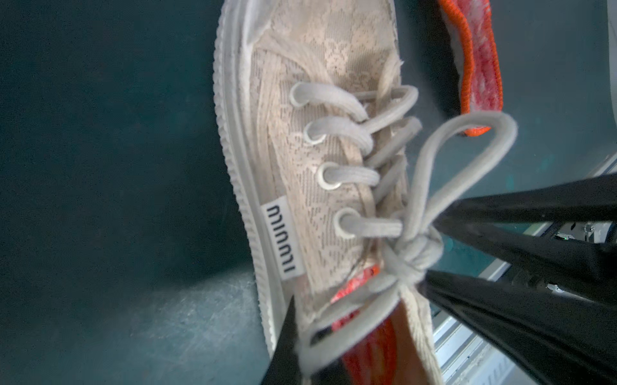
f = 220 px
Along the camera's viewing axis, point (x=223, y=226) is 12.3 centimetres out.
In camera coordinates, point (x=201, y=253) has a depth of 12.0 centimetres.
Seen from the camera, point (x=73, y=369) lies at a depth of 10.1 centimetres.
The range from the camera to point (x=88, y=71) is 9.6 centimetres.
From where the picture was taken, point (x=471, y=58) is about 17.2 centimetres away.
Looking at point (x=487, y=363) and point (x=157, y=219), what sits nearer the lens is point (x=157, y=219).
